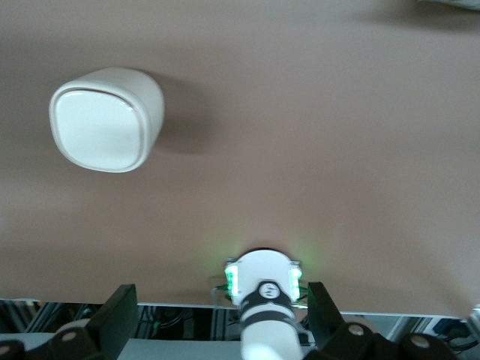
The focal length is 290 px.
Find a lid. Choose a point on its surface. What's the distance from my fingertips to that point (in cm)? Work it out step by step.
Where the fingertips would meet: pixel (225, 279), depth ~ 15.5 cm
Lid: pixel (99, 129), depth ~ 39.8 cm
Forward = object depth - fingertip depth = 39.8 - 15.5 = 24.3 cm
Right of the fingertips ~ -19.0 cm
Down from the fingertips ~ -12.4 cm
Straight-line distance = sqrt(forward**2 + right**2 + down**2) = sqrt(24.3**2 + (-19.0)**2 + (-12.4)**2) = 33.2 cm
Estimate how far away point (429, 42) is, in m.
0.468
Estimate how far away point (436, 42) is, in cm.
46.8
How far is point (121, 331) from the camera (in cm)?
12.1
